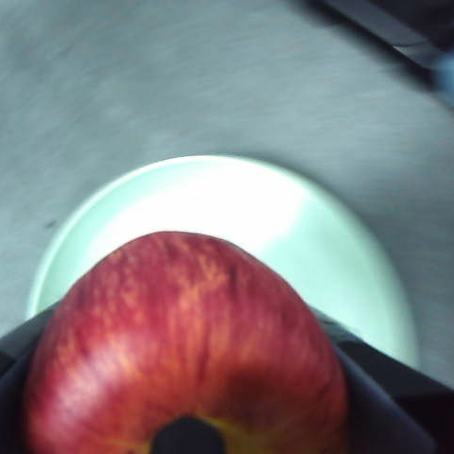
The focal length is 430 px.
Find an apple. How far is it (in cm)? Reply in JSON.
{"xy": [180, 326], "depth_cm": 8.0}
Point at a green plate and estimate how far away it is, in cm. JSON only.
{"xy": [253, 203], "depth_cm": 24.7}
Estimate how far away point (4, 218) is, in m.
0.283
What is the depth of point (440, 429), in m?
0.082
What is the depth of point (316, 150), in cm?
25.8
